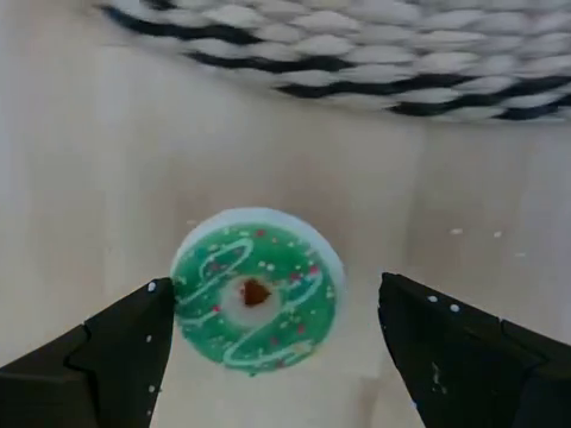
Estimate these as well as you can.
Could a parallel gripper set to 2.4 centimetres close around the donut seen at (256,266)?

No

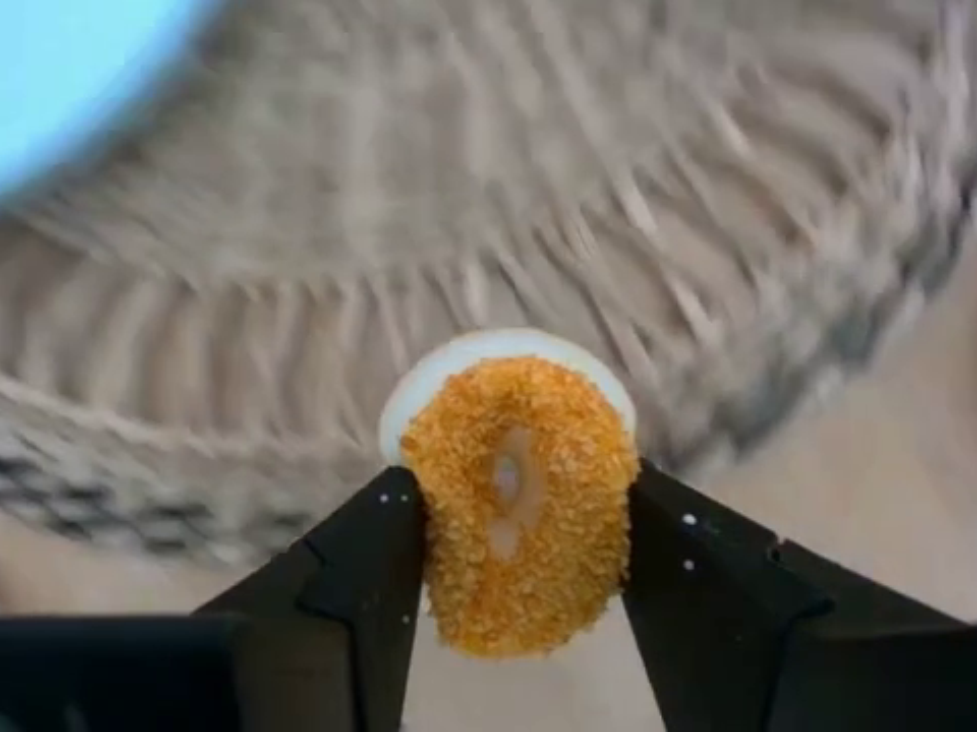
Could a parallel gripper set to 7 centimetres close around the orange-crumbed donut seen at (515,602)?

Yes

